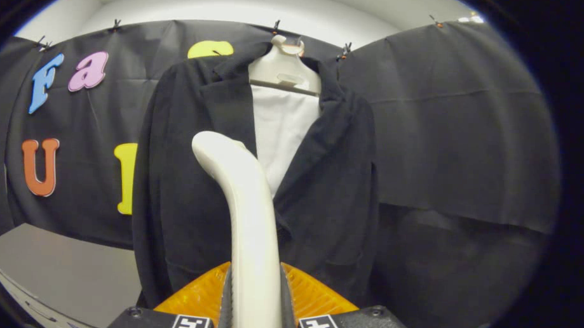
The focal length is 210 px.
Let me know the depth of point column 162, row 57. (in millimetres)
557

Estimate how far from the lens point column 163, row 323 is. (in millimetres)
42

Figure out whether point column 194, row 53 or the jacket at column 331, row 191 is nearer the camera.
jacket at column 331, row 191

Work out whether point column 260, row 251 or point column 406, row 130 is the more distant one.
point column 406, row 130

